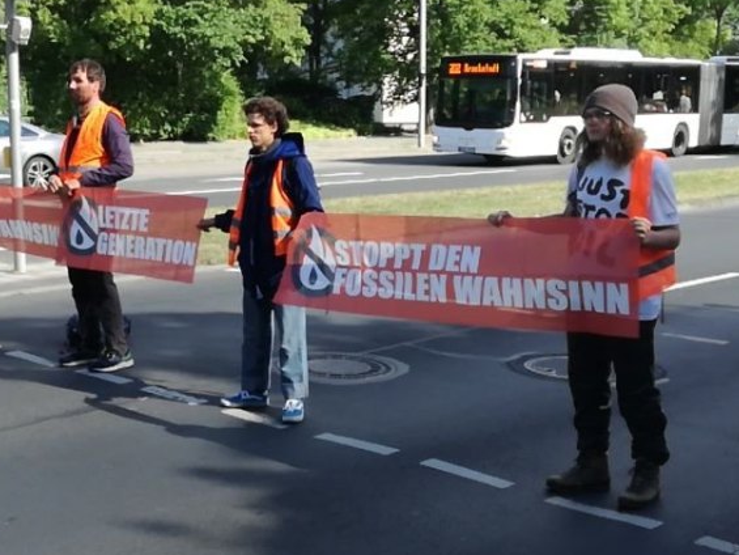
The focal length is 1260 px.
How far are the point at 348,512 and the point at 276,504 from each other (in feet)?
1.12

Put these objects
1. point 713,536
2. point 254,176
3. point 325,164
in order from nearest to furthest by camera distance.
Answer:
1. point 713,536
2. point 254,176
3. point 325,164

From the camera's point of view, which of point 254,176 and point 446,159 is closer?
point 254,176

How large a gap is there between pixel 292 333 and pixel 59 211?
2.74 metres

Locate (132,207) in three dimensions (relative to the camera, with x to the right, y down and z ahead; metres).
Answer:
(-1.59, -0.47, 8.40)

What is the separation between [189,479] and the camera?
606cm

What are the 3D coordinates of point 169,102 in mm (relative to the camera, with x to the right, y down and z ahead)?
(-6284, -5481, 39273)

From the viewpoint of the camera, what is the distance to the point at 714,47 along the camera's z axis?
202ft

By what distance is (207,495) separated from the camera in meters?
5.84

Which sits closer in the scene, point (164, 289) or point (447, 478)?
point (447, 478)

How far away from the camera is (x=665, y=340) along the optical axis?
982 cm

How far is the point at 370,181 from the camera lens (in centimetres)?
2580

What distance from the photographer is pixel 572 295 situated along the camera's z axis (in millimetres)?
5910

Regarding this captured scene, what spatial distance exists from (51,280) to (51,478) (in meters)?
6.46

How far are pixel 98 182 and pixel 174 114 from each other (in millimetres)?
31859

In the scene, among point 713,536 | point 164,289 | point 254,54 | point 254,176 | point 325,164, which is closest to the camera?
point 713,536

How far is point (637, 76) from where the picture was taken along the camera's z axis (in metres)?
36.1

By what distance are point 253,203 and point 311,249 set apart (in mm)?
436

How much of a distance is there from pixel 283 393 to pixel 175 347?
2.00 m

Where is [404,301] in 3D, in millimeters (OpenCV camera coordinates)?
(194, 136, 7108)

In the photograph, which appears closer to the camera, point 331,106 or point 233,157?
point 233,157

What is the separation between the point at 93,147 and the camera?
8.23m

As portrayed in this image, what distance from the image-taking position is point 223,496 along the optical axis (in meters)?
5.82
